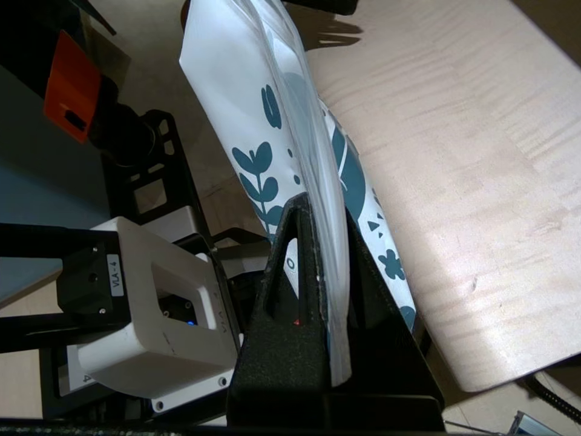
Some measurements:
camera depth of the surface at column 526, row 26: 36 cm.
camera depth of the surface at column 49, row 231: 32 cm.
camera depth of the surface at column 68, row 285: 33 cm.
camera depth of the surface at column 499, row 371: 28 cm.
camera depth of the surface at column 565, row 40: 35 cm.
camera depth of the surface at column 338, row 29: 43 cm.
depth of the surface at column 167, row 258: 45 cm.
